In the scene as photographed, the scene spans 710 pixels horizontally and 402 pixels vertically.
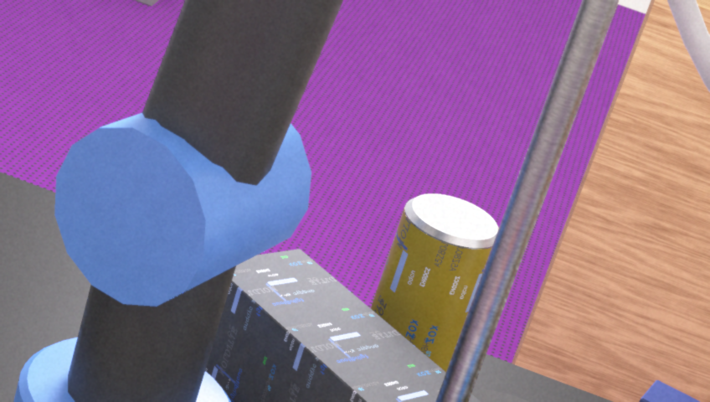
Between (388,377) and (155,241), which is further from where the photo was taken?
(388,377)

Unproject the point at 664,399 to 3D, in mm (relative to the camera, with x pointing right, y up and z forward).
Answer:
(209, -134, 1162)

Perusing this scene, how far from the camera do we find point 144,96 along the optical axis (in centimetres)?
373.4

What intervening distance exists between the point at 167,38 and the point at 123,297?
10.542 ft

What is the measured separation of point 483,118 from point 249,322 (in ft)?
10.455

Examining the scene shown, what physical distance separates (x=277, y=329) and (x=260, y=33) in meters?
0.244

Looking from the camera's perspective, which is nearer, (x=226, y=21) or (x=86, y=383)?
(x=226, y=21)

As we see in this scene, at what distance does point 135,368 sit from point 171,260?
0.087m

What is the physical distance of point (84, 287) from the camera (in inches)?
45.12

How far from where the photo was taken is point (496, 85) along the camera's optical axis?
4.438 m

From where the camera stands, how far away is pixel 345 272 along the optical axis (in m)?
3.273

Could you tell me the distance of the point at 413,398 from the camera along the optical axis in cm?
99.6

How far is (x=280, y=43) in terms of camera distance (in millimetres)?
851

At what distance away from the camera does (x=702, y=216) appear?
2.768 metres

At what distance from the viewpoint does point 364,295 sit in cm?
321.5

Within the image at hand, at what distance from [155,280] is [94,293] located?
0.218 ft

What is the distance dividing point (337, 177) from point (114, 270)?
274.9 centimetres

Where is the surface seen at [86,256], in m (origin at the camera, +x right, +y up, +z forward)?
(-0.142, -0.029, 0.908)

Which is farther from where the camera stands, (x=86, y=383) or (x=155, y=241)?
(x=86, y=383)

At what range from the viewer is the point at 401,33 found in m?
4.580

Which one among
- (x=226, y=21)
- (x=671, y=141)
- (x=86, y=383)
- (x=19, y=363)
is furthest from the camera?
(x=671, y=141)

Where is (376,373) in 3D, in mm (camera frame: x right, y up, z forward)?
(13, -102, 1009)

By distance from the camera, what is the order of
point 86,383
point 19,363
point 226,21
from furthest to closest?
point 19,363 → point 86,383 → point 226,21
